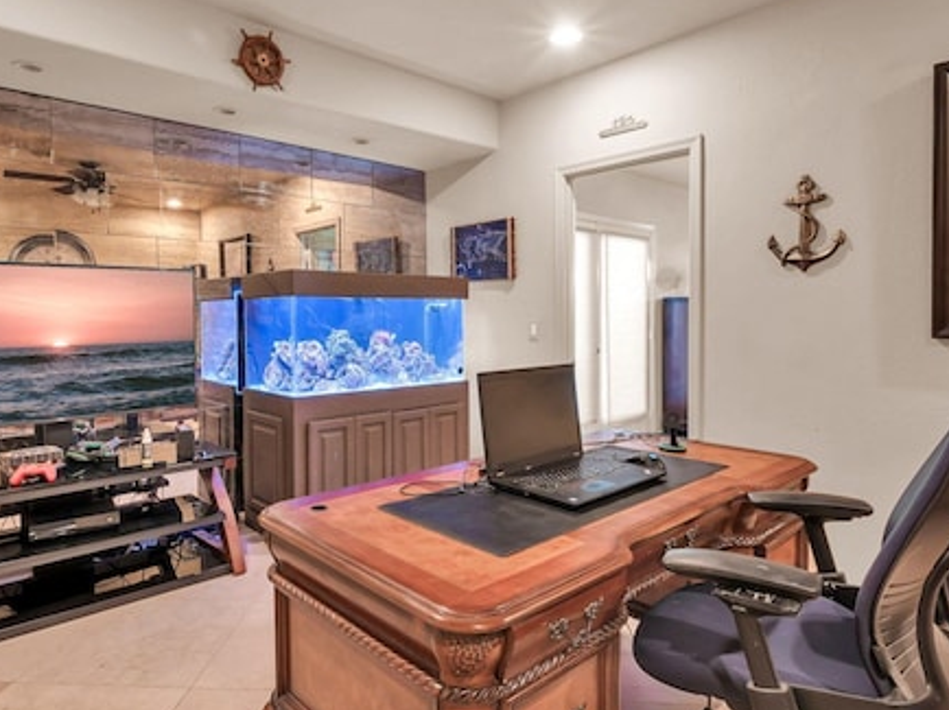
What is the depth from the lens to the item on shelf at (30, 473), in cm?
246.1
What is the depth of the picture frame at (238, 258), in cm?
370.1
